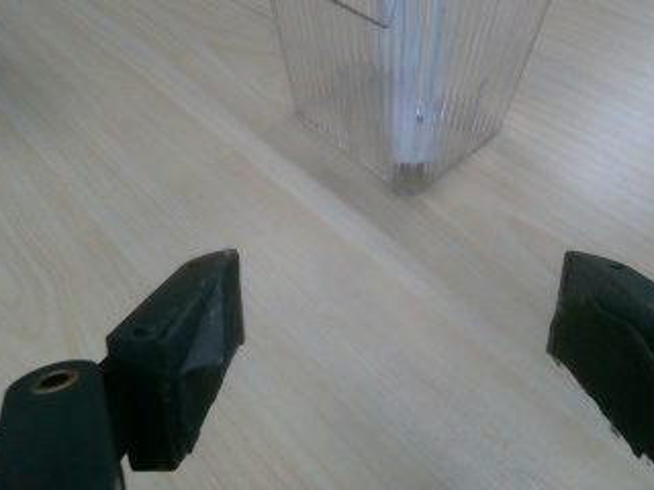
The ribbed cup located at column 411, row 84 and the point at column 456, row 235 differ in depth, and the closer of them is the ribbed cup located at column 411, row 84.
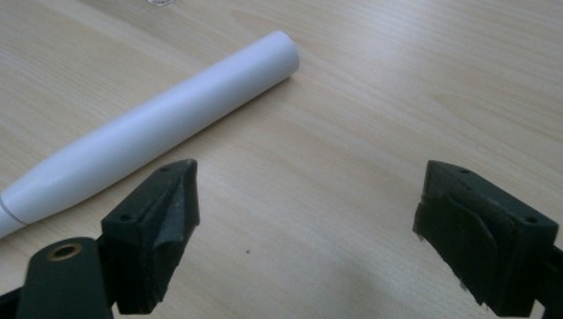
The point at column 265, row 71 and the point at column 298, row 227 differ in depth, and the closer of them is the point at column 298, row 227.
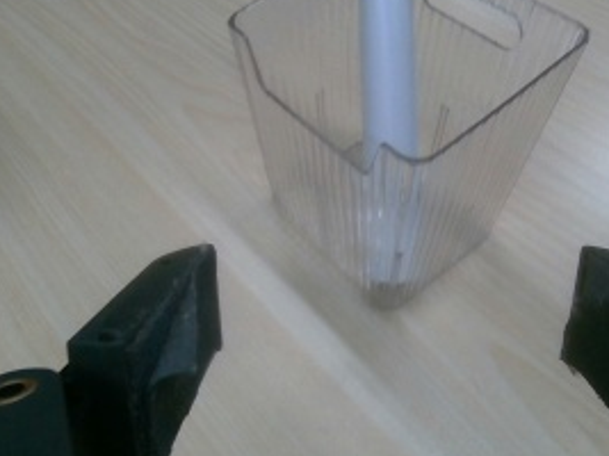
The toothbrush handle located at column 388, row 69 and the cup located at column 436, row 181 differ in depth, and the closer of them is the cup.
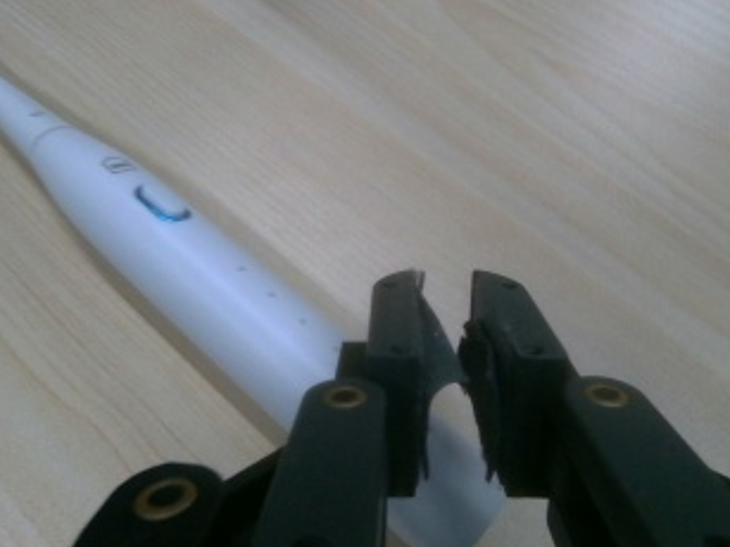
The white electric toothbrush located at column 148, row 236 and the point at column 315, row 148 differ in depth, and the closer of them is the white electric toothbrush located at column 148, row 236.
